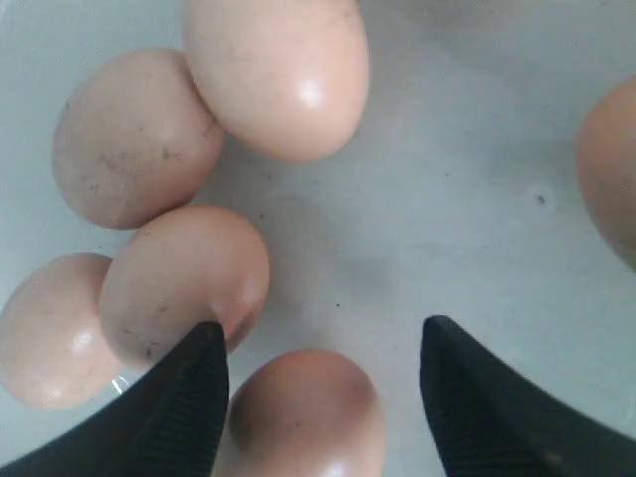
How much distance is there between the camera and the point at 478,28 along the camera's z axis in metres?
0.124

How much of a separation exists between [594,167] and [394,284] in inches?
2.72

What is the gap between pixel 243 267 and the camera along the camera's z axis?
0.120 m

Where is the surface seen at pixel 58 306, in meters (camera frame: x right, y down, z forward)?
(-0.077, 0.026, 0.146)

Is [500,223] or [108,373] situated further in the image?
[108,373]

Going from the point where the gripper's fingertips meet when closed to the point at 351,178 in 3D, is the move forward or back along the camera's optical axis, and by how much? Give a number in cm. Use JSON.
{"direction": "forward", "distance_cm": 2.4}

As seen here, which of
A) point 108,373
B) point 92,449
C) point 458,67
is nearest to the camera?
point 92,449

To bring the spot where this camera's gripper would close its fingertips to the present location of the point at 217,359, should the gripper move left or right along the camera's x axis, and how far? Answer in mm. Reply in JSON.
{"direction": "left", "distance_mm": 21}

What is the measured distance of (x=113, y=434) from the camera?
0.238ft

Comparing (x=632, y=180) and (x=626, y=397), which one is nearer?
(x=632, y=180)

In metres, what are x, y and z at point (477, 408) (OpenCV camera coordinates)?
(0.026, 0.031, 0.081)

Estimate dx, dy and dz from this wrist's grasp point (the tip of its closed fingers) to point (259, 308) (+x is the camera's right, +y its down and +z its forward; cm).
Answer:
(-1.6, -1.1, 0.4)

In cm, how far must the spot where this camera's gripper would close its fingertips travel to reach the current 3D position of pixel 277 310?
4.3

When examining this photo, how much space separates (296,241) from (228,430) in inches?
2.51

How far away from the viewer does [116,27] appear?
0.576ft

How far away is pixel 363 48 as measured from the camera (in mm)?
110

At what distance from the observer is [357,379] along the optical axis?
0.120 m

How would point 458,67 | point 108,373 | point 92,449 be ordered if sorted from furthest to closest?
point 108,373, point 458,67, point 92,449

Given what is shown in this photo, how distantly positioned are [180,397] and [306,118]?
0.060m

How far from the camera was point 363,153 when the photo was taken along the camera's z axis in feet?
0.465

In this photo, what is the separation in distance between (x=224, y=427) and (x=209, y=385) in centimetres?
1.5

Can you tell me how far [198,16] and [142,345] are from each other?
0.259ft

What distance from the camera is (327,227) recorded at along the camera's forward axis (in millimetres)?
149

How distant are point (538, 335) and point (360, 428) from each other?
5.2cm

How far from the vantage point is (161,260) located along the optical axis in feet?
0.400

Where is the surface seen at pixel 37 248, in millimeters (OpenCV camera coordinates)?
(-117, 13, 208)

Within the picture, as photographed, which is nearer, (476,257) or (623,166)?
(623,166)
